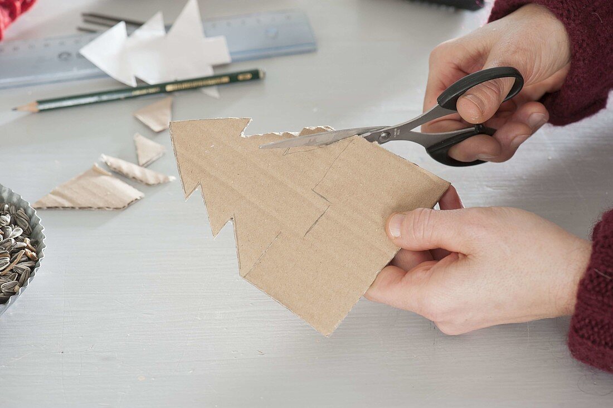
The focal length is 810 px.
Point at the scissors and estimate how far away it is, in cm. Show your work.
Pixel: (407, 127)
Endpoints: (259, 147), (521, 89)
Size in the image = √((521 − 259)² + (147 − 89)²) = 268 px
Actual size ≈ 15.3 cm
Distance = focal length × actual size ÷ size in the image = 810 × 15.3 ÷ 268 = 46.2 cm
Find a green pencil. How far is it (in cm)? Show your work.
Pixel: (141, 91)
Endpoints: (13, 110), (263, 73)
Size in the image = √((263 − 13)² + (110 − 73)²) = 253 px
Actual size ≈ 17.9 cm
Distance = focal length × actual size ÷ size in the image = 810 × 17.9 ÷ 253 = 57.3 cm
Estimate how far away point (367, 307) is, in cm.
46.2
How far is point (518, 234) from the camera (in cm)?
41.7
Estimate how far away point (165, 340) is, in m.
0.447
